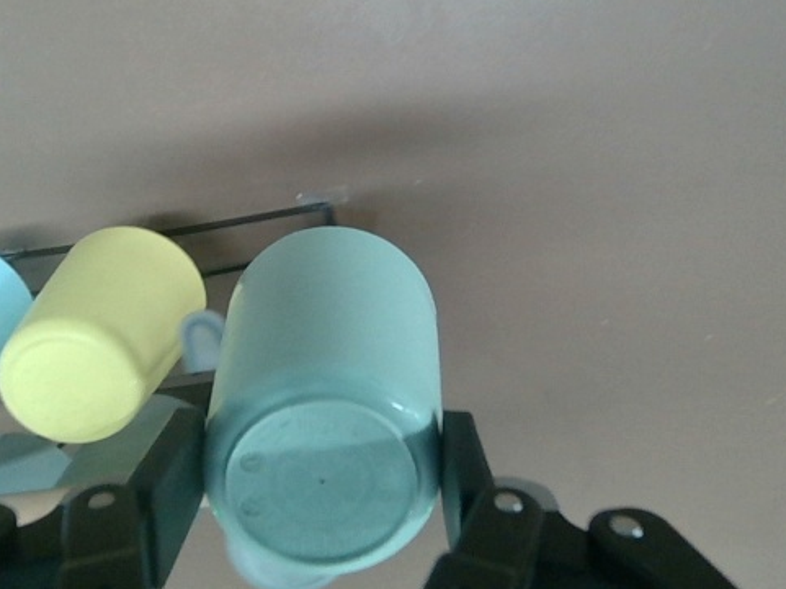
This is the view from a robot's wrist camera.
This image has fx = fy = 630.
Before I go further, how long is the yellow cup @ x=93, y=347? Roughly is fine. -> Approximately 0.10 metres
Hey, how wide's the yellow cup @ x=93, y=347? Roughly is fine. -> Approximately 0.06 metres
Looking at this photo, what's the depth of the yellow cup @ x=93, y=347? Roughly is fine. -> Approximately 0.26 metres
